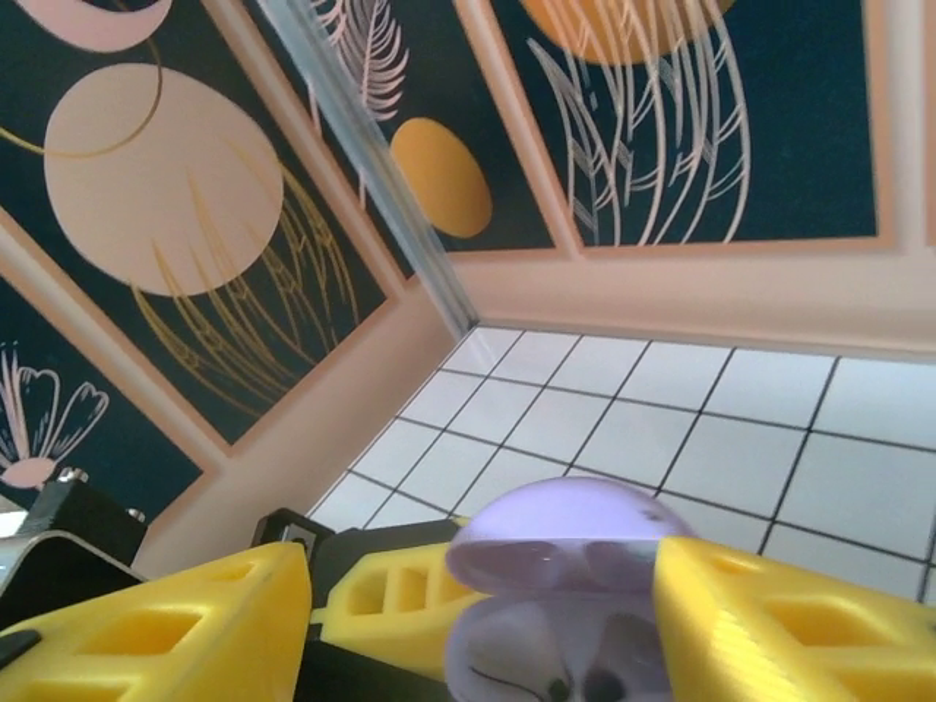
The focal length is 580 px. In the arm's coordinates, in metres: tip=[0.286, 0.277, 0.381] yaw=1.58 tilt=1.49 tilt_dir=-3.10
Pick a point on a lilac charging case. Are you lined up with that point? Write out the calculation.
Lilac charging case: at (560, 552)
Where the gripper would land if it went straight down: (525, 633)
Gap right in the picture ≈ 0.011 m
Gap up in the picture ≈ 0.006 m
Picture right, in the arm's axes = (cos(yaw), sin(yaw)) = (cos(1.58), sin(1.58)) = (-0.009, 1.000)
Picture up, in the arm's axes = (-sin(yaw), cos(yaw)) = (-1.000, -0.009)
Move = gap right × picture right + gap up × picture up = 0.011 × (-0.009, 1.000) + 0.006 × (-1.000, -0.009) = (-0.006, 0.011) m
Target = tip + move = (0.286, 0.277) + (-0.006, 0.011) = (0.280, 0.288) m
Distance to move = √((-0.006)² + 0.011²) = 0.013 m
Lined up (within 0.02 m)? 0.013 < 0.02, so yes
